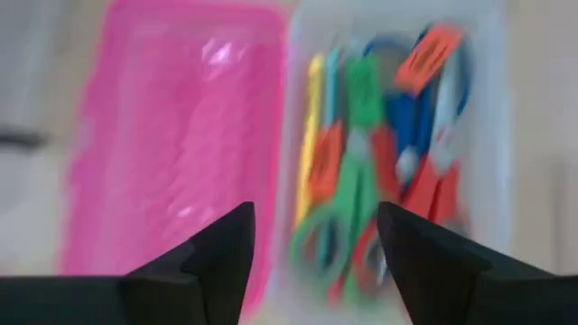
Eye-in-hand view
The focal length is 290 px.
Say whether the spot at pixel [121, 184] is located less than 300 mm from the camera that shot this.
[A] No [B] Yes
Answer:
[B] Yes
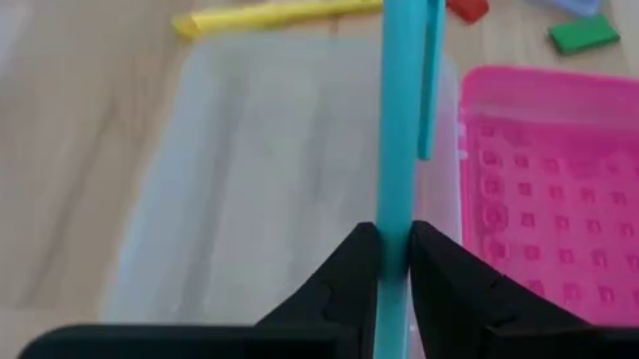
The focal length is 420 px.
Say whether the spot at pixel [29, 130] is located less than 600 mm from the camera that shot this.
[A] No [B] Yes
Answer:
[B] Yes
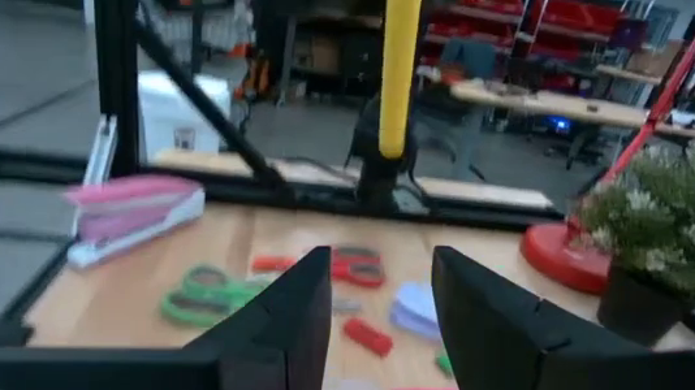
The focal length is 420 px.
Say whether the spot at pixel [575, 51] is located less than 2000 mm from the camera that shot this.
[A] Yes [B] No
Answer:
[B] No
